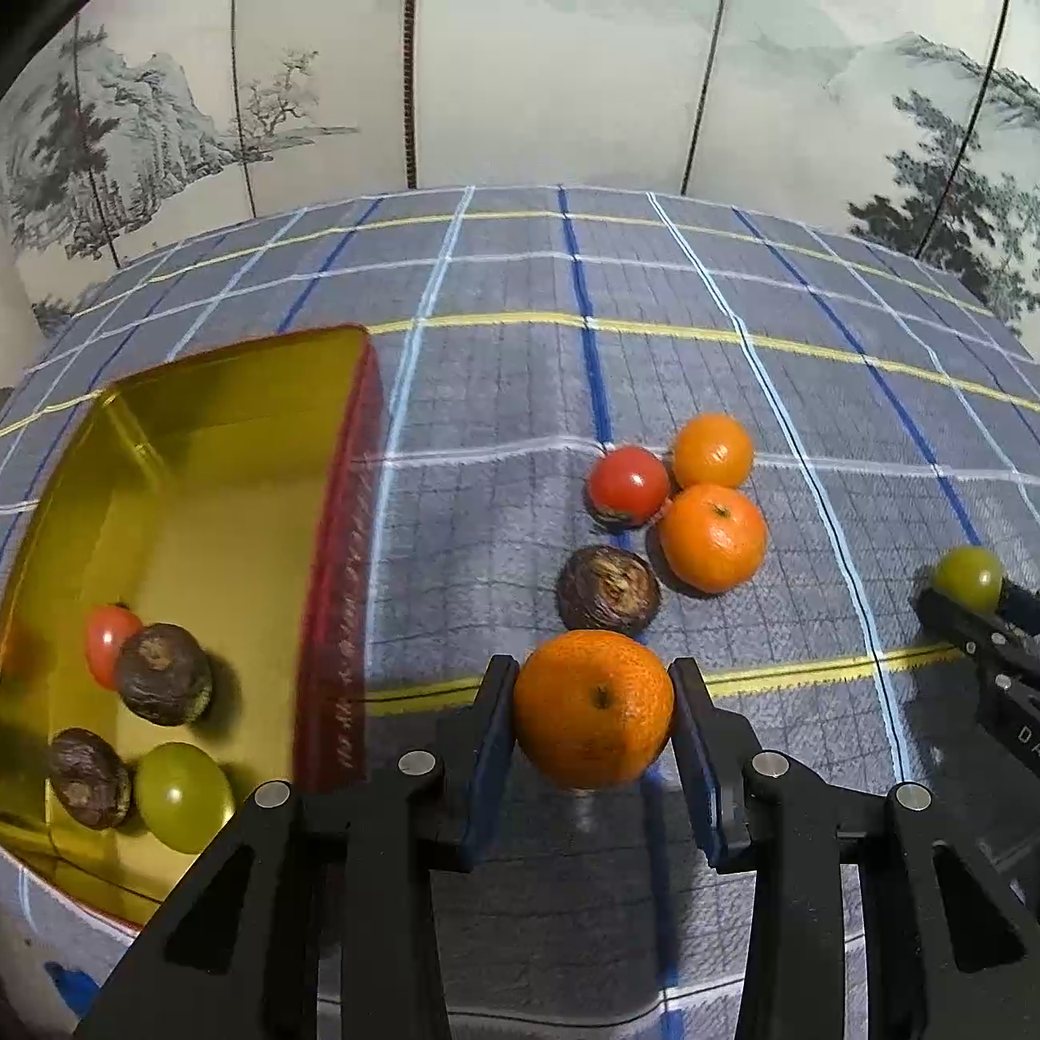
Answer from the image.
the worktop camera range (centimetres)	23
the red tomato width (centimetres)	3
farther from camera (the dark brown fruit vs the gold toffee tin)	gold toffee tin
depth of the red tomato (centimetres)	18
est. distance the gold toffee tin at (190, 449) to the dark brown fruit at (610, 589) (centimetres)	23
